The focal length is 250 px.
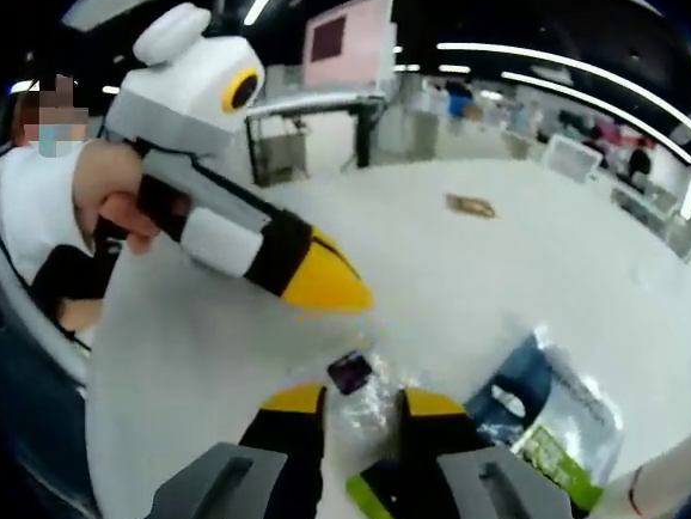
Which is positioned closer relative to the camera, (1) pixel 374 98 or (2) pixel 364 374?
(2) pixel 364 374

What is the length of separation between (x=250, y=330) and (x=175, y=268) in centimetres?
12.4

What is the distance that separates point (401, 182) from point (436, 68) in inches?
174.22

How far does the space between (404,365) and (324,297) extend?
0.059 metres

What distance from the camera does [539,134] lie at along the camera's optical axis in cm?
163.1

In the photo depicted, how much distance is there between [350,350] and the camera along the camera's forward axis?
5.46 inches

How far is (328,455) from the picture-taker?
0.090 m

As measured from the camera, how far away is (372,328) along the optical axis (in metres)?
0.152

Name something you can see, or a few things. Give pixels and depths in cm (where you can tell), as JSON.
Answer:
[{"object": "blue sachet", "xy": [531, 390], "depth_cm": 10.1}, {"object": "white table", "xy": [211, 355], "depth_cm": 13.4}, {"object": "clear plastic packet", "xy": [360, 409]}]

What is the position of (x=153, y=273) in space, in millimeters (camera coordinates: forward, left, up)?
(201, 193, -11)

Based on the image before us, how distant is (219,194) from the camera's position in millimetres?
101

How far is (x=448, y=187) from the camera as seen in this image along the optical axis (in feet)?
1.180

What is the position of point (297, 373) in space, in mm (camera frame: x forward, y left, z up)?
(127, 27, -62)

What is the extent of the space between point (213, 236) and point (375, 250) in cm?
15.1

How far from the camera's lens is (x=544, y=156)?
104.7cm

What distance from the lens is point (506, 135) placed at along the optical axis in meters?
1.817

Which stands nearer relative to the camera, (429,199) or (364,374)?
(364,374)
